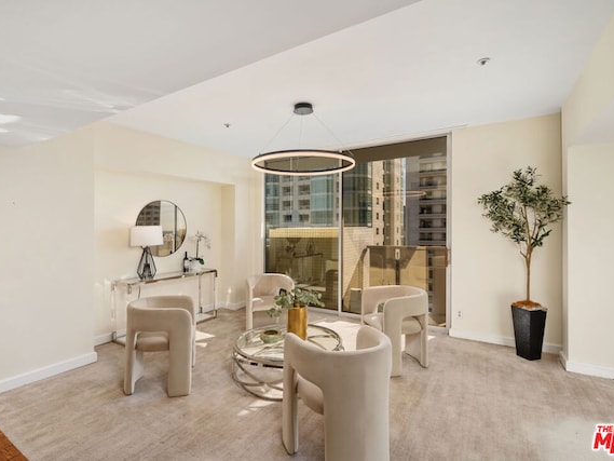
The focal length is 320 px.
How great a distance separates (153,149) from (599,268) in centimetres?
546

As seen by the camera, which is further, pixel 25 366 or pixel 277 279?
pixel 277 279

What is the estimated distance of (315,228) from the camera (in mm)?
5834

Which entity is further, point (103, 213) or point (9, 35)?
point (103, 213)

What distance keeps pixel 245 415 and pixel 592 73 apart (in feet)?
12.7

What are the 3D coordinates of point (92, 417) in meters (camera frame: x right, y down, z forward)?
(-1.72, 1.49, 2.51)

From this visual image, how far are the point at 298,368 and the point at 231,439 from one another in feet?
2.72

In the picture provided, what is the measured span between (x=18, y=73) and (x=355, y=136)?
3968mm

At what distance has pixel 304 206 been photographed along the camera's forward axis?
19.5ft

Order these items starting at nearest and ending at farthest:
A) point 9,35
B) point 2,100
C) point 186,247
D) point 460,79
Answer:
1. point 9,35
2. point 2,100
3. point 460,79
4. point 186,247

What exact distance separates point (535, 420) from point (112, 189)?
5.23 m

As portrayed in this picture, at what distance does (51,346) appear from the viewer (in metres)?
3.24

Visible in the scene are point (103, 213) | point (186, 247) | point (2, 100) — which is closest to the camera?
point (2, 100)

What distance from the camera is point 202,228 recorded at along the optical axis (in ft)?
18.6

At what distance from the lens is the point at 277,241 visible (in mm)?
6288

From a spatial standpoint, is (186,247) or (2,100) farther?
(186,247)

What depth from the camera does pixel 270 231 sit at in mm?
6373

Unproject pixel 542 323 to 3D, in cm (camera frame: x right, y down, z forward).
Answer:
(264, 104, 367)

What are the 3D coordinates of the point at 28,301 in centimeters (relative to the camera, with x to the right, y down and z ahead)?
(-275, 70, 308)

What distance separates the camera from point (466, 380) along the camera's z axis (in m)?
3.22

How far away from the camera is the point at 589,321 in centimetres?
337

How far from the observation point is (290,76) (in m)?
2.84

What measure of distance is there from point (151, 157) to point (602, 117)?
485 centimetres
